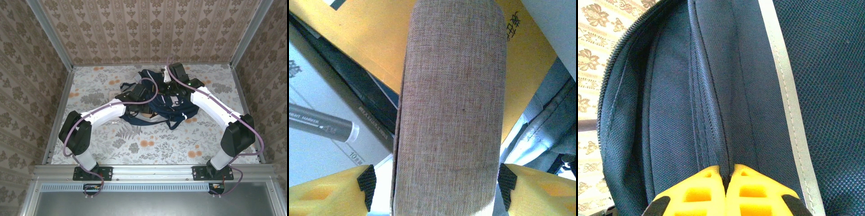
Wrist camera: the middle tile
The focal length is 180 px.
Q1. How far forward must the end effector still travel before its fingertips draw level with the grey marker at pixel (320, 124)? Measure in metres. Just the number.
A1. 0.021

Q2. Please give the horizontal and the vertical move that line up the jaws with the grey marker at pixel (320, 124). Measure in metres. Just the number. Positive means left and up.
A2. (0.071, 0.017)

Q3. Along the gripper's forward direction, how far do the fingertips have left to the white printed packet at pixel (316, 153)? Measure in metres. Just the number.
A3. 0.014

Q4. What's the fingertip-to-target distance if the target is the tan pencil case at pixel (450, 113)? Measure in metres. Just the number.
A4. 0.035

